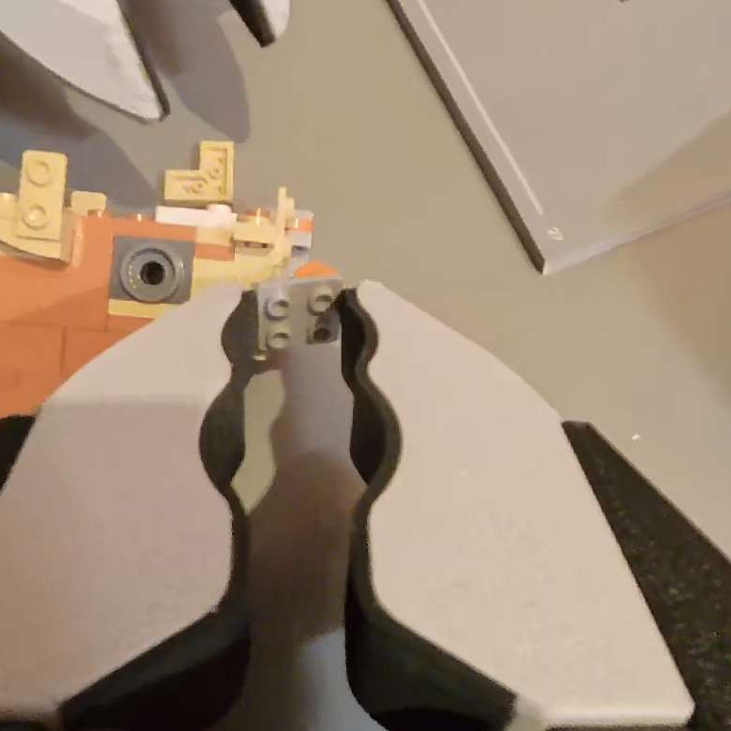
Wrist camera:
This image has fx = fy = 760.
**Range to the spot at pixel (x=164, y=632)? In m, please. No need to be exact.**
It's 0.07 m away.

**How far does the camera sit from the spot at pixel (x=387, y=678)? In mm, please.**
Close to 74 mm.

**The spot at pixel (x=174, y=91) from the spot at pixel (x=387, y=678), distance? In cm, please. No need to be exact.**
Roughly 16 cm.

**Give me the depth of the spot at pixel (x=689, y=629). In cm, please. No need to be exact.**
7 cm, roughly.

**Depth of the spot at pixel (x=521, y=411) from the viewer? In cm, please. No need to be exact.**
It's 10 cm away.

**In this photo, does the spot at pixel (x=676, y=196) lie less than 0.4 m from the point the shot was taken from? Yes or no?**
Yes.

